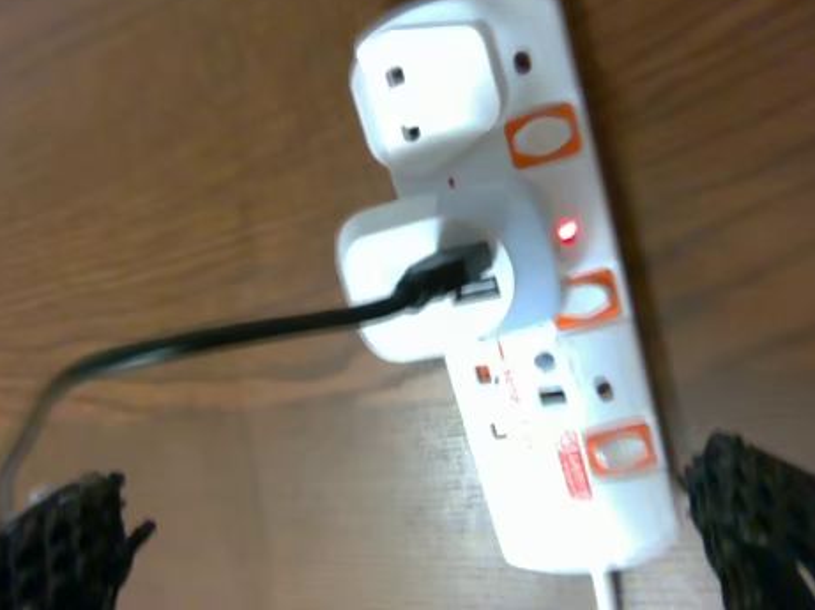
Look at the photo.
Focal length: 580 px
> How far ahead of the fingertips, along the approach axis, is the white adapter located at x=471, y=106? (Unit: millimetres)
115 millimetres.
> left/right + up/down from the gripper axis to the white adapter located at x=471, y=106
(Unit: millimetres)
26 millimetres to the right and 49 millimetres up.
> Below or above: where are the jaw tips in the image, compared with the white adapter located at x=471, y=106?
Below.
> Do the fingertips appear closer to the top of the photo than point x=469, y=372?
No.
